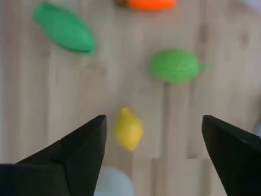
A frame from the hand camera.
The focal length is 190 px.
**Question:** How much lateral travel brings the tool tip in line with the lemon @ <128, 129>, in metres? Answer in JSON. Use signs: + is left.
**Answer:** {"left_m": 0.03}

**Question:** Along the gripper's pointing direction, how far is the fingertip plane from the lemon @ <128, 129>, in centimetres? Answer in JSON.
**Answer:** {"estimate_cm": 15}

